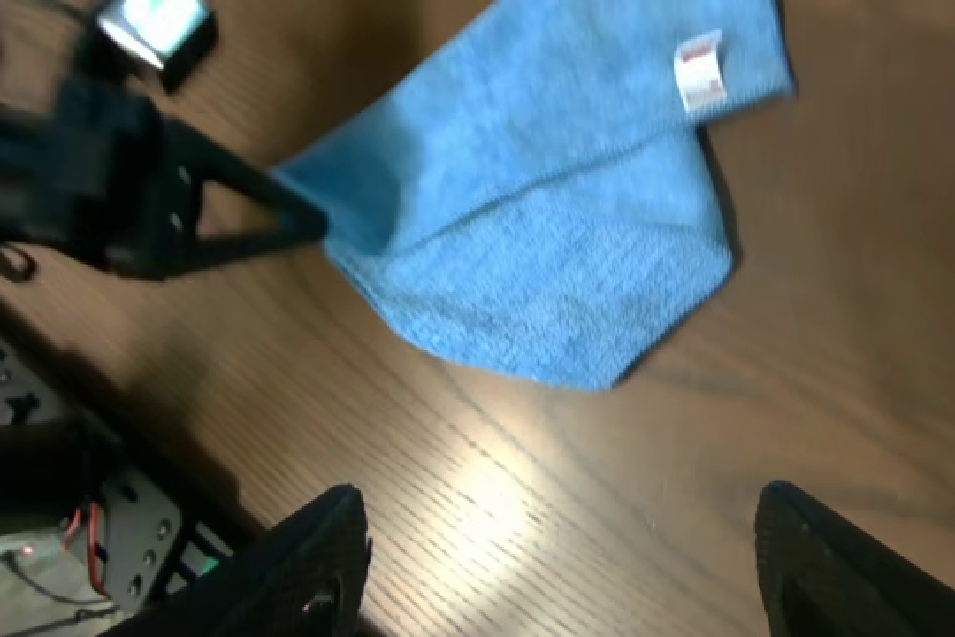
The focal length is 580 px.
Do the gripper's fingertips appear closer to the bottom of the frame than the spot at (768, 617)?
no

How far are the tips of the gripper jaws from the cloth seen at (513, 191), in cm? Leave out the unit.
23.2

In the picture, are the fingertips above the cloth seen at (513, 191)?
no

